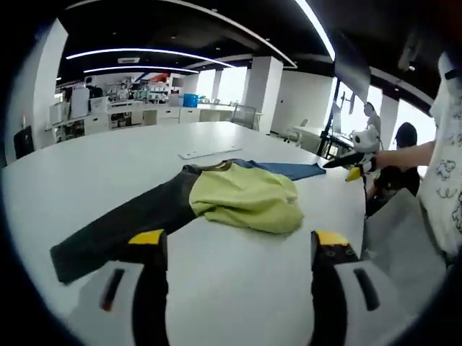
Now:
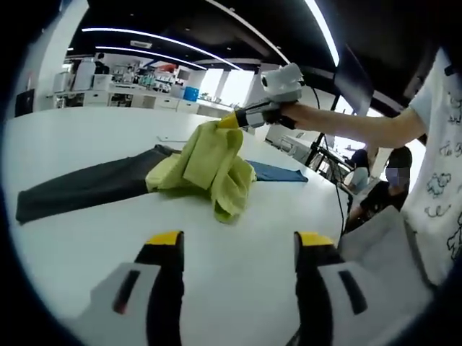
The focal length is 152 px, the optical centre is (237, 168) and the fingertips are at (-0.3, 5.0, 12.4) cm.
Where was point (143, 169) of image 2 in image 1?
[184, 195]
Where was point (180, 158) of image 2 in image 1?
[214, 177]
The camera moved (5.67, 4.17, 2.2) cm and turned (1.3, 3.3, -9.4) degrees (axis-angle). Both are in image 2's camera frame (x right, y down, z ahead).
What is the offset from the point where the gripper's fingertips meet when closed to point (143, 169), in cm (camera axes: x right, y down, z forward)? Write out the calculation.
Match in image 1: (184, 195)
Lens distortion: too large to triangulate
Estimated depth ≈ 27.9 cm
Right of the camera ≈ -20.1 cm
Down from the camera ≈ 0.2 cm
Offset = (right, down, depth) − fingertips = (-20.1, 0.2, 27.9) − (-0.3, 5.0, 12.4) = (-19.8, -4.8, 15.5) cm
Between the fingers? no
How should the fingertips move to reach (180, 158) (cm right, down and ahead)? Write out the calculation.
Match in image 1: (214, 177)
Lens distortion: too large to triangulate
Estimated depth ≈ 27.7 cm
Right of the camera ≈ -11.0 cm
Down from the camera ≈ -1.9 cm
Offset = (right, down, depth) − fingertips = (-11.0, -1.9, 27.7) − (-0.3, 5.0, 12.4) = (-10.7, -6.9, 15.3) cm
Between the fingers? no
